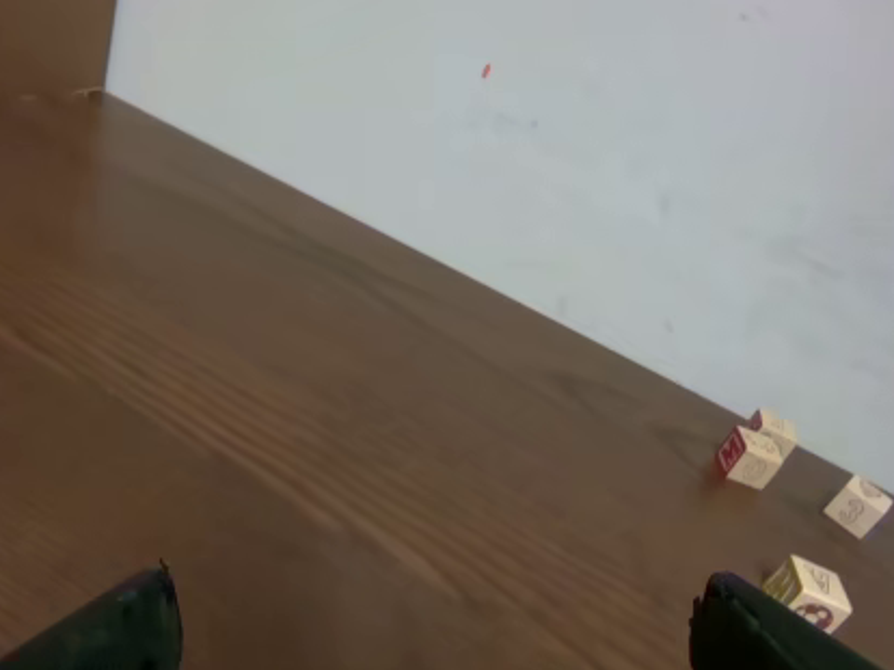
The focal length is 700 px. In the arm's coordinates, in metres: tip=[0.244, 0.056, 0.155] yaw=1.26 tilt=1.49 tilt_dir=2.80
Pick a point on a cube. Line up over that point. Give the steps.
Cube: pixel (806, 586)
Spot straight below the gripper: below the picture
Error right in the picture ≈ 0.269 m
Error up in the picture ≈ 0.199 m
Picture right, in the arm's axes = (cos(yaw), sin(yaw)) = (cos(1.26), sin(1.26)) = (0.306, 0.952)
Picture up, in the arm's axes = (-sin(yaw), cos(yaw)) = (-0.952, 0.306)
Move = error right * picture right + error up * picture up = 0.269 * (0.306, 0.952) + 0.199 * (-0.952, 0.306) = (-0.107, 0.317) m
Goal = tip + move = (0.244, 0.056) + (-0.107, 0.317) = (0.137, 0.373) m
Distance to move = sqrt((-0.107)^2 + 0.317^2) = 0.335 m
Lined up already (within 0.02 m)? 0.335 >= 0.02, so no
